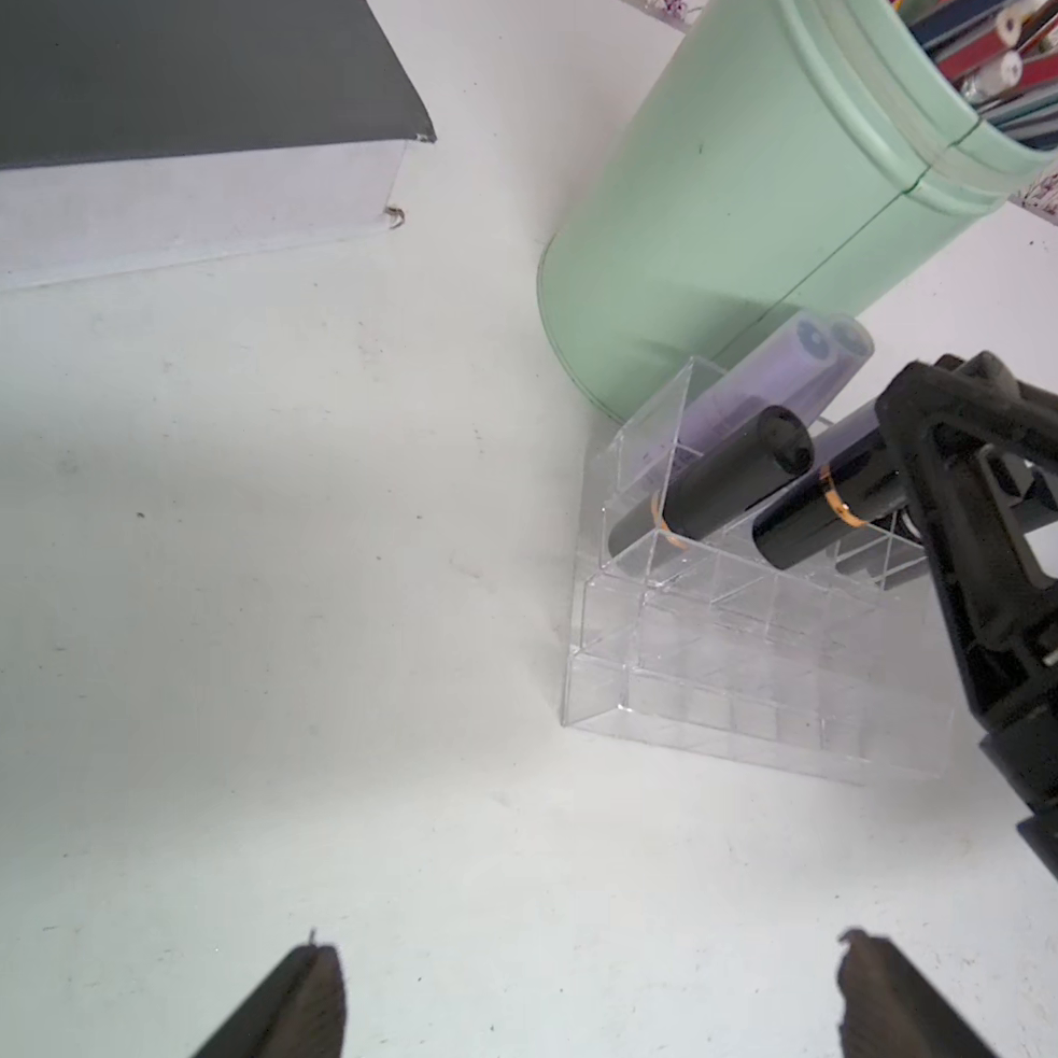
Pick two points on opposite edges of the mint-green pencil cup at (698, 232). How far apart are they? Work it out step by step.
True span ≈ 14.9 cm
Edges: (560, 358), (911, 39)
Span in the image = √((911 - 560)² + (358 - 39)²) = 474 px
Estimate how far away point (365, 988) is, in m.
0.190
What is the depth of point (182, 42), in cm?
20.0
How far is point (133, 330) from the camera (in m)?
0.210
